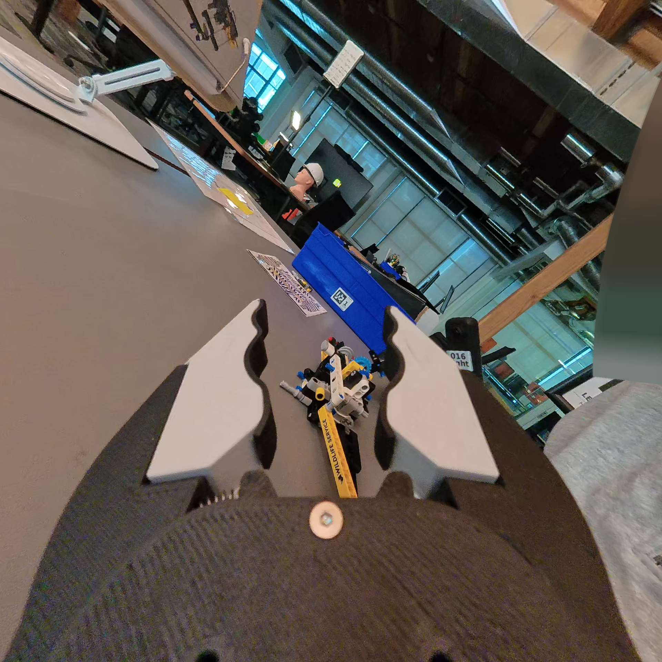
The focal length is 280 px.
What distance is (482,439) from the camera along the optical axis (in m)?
0.069

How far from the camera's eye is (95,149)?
305mm

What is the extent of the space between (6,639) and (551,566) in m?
0.129

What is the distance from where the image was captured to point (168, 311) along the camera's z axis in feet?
0.672

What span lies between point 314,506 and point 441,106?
569.3cm

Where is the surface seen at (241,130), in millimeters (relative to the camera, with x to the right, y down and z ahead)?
(-698, -1573, 2176)

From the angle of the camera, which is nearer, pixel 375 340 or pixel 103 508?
pixel 103 508

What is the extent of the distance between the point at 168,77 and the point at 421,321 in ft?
1.765

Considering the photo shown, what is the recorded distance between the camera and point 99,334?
0.151 meters

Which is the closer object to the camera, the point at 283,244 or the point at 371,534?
the point at 371,534

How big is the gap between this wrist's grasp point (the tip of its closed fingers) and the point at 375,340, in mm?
412

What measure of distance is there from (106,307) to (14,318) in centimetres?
4.3

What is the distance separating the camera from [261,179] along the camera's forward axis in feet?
8.302

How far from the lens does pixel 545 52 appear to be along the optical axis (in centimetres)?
195.4

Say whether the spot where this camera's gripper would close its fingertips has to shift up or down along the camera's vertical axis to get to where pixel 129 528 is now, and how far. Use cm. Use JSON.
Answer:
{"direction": "down", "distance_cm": 5.2}

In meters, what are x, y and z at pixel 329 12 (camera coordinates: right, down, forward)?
(-0.030, -5.112, 4.464)

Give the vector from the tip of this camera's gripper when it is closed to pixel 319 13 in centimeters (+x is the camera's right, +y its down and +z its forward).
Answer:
(-18.1, -495.5, 419.6)

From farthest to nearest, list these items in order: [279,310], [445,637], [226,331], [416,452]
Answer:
[279,310], [226,331], [416,452], [445,637]

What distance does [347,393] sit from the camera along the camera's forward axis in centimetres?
23.4

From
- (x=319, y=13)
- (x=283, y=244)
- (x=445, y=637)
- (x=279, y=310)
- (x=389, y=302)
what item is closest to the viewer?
(x=445, y=637)

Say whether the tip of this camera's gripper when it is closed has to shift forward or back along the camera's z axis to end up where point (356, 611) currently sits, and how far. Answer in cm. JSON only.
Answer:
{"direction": "back", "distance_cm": 11.2}

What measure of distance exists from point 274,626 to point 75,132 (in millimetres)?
453

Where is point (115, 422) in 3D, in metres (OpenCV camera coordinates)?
(-0.097, 0.041, 0.125)

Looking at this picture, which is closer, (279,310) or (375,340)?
(279,310)

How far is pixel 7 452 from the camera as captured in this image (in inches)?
3.72

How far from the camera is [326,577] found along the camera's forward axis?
0.143 ft

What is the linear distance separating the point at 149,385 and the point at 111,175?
271 mm
